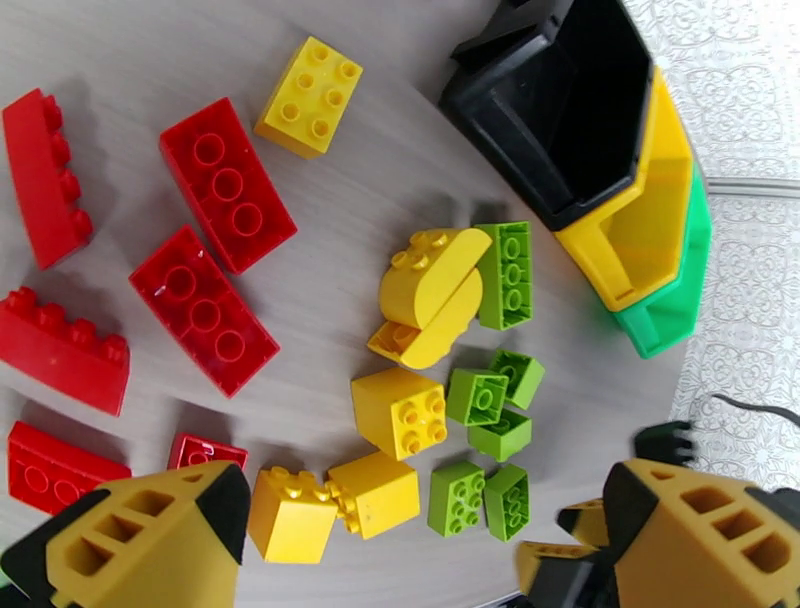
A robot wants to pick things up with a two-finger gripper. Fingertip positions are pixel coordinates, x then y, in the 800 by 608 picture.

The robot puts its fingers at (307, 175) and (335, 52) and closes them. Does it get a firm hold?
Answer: Yes

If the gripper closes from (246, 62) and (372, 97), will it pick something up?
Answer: Yes

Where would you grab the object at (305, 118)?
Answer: [[254, 75], [349, 125]]

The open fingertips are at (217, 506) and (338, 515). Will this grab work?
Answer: No

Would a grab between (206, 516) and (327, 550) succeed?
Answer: Yes

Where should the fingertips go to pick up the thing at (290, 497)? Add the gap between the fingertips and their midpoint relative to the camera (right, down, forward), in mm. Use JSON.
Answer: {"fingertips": [[254, 565], [291, 433]], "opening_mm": 86, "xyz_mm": [-73, 107, 184]}

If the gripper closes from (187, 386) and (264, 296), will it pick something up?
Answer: Yes

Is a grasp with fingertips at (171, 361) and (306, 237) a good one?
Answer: Yes

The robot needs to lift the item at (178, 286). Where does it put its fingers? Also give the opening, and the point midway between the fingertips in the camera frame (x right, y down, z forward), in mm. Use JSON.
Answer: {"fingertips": [[126, 317], [286, 190]], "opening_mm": 90, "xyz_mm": [-86, -18, 158]}

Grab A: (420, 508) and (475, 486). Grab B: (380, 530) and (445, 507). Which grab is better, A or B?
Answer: A

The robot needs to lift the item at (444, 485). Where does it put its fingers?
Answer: [[403, 525], [491, 458]]

